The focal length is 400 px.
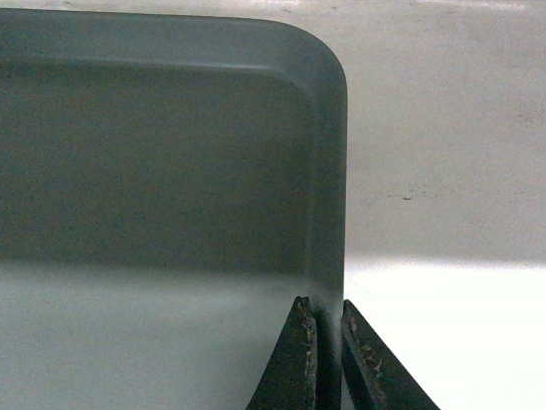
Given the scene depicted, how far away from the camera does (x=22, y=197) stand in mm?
137

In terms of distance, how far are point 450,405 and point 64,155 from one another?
175 mm

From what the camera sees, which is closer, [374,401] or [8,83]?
[374,401]

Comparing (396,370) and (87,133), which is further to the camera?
(87,133)

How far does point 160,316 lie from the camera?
110mm

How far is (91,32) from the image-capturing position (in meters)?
0.145

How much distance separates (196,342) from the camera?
0.348 ft

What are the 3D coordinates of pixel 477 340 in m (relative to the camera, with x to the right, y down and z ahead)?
(0.087, 0.058, 0.164)

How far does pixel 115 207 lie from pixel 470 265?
0.155m

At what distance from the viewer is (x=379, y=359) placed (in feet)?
0.247

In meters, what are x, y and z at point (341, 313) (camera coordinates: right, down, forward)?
(0.016, 0.025, 0.090)

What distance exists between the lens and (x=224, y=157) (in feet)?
0.474

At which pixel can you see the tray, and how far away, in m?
(136, 174), 0.140 m

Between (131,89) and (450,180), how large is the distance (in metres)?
0.161

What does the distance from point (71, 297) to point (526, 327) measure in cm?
17.6

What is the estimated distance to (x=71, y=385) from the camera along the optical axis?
0.333 ft

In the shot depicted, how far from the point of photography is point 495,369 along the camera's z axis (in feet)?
0.515

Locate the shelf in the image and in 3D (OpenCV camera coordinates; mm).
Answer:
(473,124), at (117, -47, 231)

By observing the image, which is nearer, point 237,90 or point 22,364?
point 22,364
